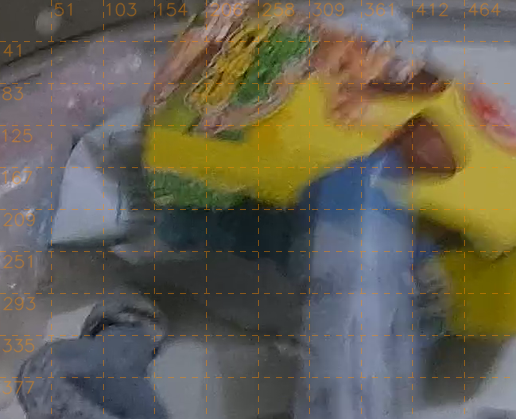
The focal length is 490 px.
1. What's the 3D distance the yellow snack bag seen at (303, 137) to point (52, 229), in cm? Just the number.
9.9
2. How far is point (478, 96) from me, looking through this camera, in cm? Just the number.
13.1
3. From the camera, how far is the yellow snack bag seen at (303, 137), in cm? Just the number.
12.5
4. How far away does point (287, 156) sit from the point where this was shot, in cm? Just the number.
12.4
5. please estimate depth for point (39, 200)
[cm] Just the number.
16.6
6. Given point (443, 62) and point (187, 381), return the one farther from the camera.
point (443, 62)
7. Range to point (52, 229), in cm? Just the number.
16.8
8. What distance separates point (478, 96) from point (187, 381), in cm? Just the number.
13.4
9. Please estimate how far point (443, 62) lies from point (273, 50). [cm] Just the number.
14.9
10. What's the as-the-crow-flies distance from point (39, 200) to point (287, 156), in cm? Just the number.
9.7
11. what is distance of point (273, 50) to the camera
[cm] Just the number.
14.3
